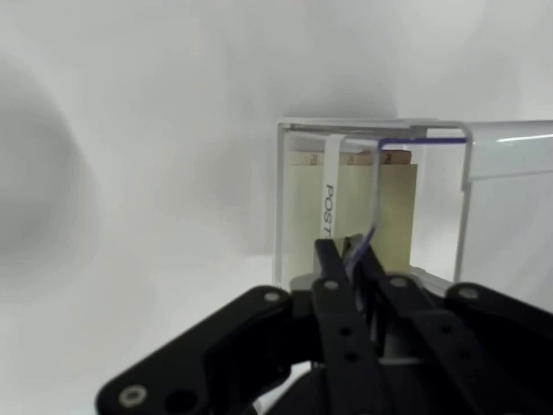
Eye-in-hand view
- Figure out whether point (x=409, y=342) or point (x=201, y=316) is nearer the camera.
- point (x=409, y=342)
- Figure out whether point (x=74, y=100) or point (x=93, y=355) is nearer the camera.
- point (x=74, y=100)
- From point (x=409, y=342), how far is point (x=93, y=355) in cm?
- 24.7 cm
